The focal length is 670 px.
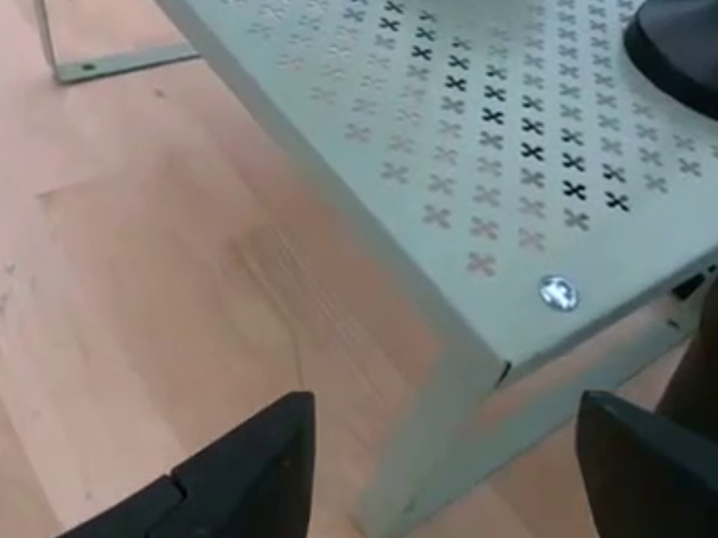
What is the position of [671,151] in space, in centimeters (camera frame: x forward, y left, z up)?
(18.5, -8.7, 3.3)

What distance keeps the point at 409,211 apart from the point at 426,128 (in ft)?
0.105

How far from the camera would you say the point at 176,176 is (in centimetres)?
34.3

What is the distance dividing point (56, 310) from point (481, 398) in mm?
208

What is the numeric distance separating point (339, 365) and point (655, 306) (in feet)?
0.557

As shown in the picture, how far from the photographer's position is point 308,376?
0.913ft

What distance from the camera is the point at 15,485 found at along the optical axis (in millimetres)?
231

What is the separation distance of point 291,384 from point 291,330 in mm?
27

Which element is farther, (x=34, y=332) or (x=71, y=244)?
(x=71, y=244)

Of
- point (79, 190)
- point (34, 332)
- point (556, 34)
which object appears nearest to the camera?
point (556, 34)

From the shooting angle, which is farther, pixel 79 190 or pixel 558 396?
pixel 79 190

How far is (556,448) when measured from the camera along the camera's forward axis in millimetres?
274

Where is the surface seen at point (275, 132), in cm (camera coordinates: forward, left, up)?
(17.2, 2.1, 3.4)

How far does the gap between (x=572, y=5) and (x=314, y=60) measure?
0.106 meters

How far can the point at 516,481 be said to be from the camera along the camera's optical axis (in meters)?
0.261

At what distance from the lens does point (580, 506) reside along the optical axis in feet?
0.846

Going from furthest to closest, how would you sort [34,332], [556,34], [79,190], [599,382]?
[79,190]
[599,382]
[34,332]
[556,34]

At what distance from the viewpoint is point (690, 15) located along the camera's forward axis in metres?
0.211

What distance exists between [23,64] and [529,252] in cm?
34.2

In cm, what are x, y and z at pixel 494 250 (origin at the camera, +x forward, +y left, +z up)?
(14.7, -3.0, 0.4)

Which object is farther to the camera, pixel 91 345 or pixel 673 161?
pixel 91 345

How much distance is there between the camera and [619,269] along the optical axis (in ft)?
0.491

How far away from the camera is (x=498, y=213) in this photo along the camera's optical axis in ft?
0.510
